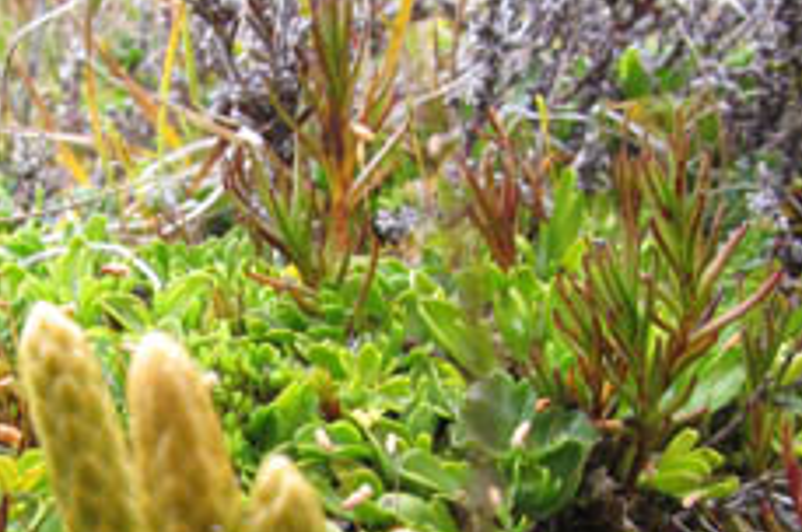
**Question:** depth from camera for the green leafy plant at [660, 295]
Reply in plain English.
**Answer:** The depth of the green leafy plant at [660, 295] is 0.230 metres.

